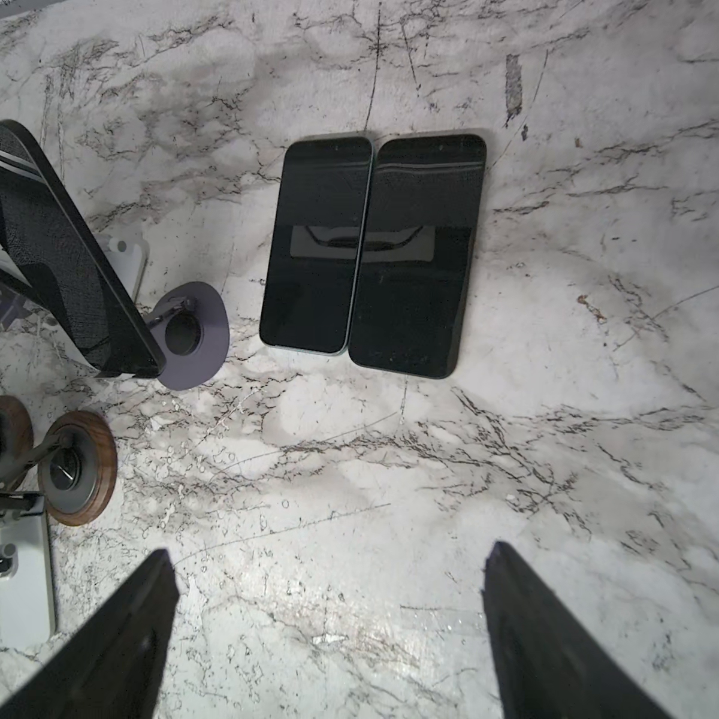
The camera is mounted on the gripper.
Set the gripper width for the phone @ (426,171): how wide is it? Report lengths in m. No need to be exact. Return JSON. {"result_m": 0.07}
How long is the phone @ (426,171)? Report lengths in m. No need to be exact. Return JSON. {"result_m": 0.15}
Estimate the camera's range to the phone @ (426,171). Report lengths in m. No need to be exact. Return JSON. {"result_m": 0.26}
